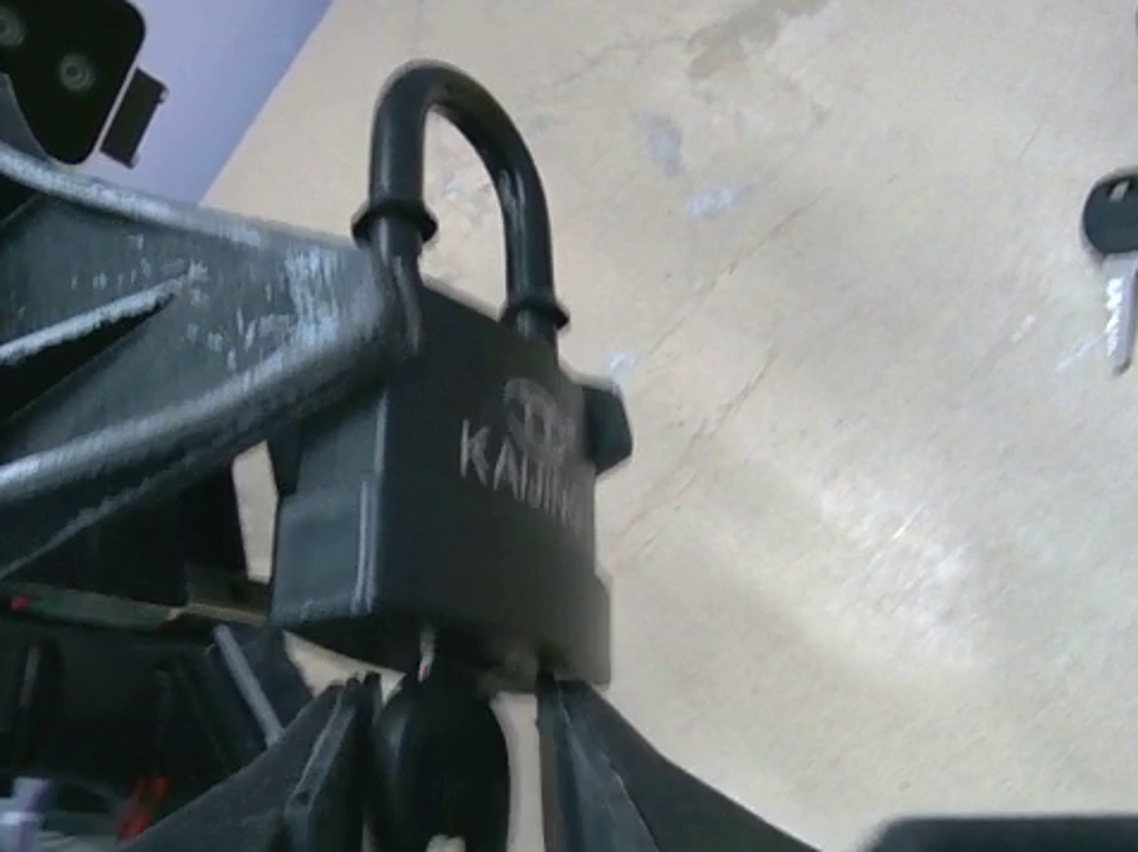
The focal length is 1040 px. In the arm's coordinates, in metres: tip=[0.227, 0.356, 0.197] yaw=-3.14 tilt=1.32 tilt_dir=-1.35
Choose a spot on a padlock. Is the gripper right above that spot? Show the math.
Padlock: pixel (440, 476)
Where the gripper would land: (464, 668)
Gap right in the image: about 0.014 m (measured in the arm's xy plane; from this camera angle, the point appears left of the landing spot)
Gap up in the image: about 0.019 m
Image right, in the arm's axes = (cos(yaw), sin(yaw)) = (cos(-3.14), sin(-3.14)) = (-1.000, -0.002)
Image up, in the arm's axes = (-sin(yaw), cos(yaw)) = (0.002, -1.000)
Move = gap right * image right + gap up * image up = 0.014 * (-1.000, -0.002) + 0.019 * (0.002, -1.000) = (-0.014, -0.019) m
Goal = tip + move = (0.227, 0.356) + (-0.014, -0.019) = (0.213, 0.337) m
Length of the move = sqrt((-0.014)^2 + (-0.019)^2) = 0.024 m
Lined up (within 0.02 m)? 0.024 >= 0.02, so no
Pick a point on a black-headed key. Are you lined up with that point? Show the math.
Black-headed key: pixel (1129, 208)
Where the gripper would land: (464, 668)
Gap right in the image: about 0.088 m
Gap up in the image: about 0.143 m
Image right, in the arm's axes = (cos(yaw), sin(yaw)) = (cos(-3.14), sin(-3.14)) = (-1.000, -0.002)
Image up, in the arm's axes = (-sin(yaw), cos(yaw)) = (0.002, -1.000)
Move = gap right * image right + gap up * image up = 0.088 * (-1.000, -0.002) + 0.143 * (0.002, -1.000) = (-0.088, -0.143) m
Goal = tip + move = (0.227, 0.356) + (-0.088, -0.143) = (0.139, 0.213) m
Length of the move = sqrt((-0.088)^2 + (-0.143)^2) = 0.168 m
Lined up (within 0.02 m)? 0.168 >= 0.02, so no
